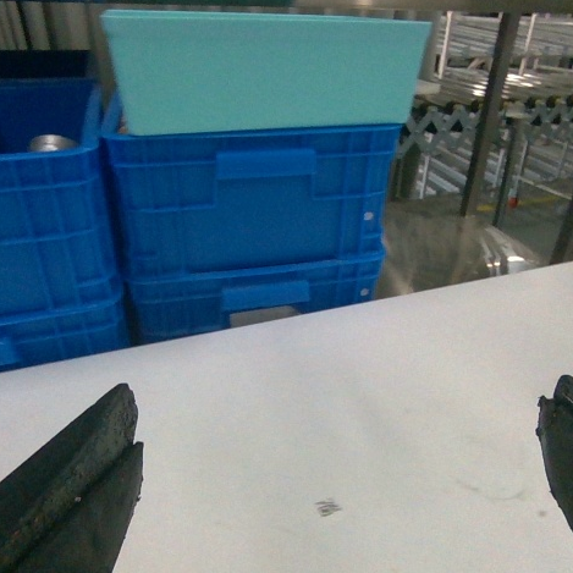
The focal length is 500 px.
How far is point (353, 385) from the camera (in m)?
0.486
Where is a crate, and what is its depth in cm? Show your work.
Position in the image: (242, 199)
Opposite edges: (117, 186), (380, 215)
Apparent size = √((380 − 117)² + (215 − 186)²) = 265 px
Real size ≈ 30.0 cm
Depth = focal length × real size ÷ apparent size = 500 × 30.0 ÷ 265 = 56.6 cm
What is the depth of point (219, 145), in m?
0.495
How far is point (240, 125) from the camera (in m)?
0.488
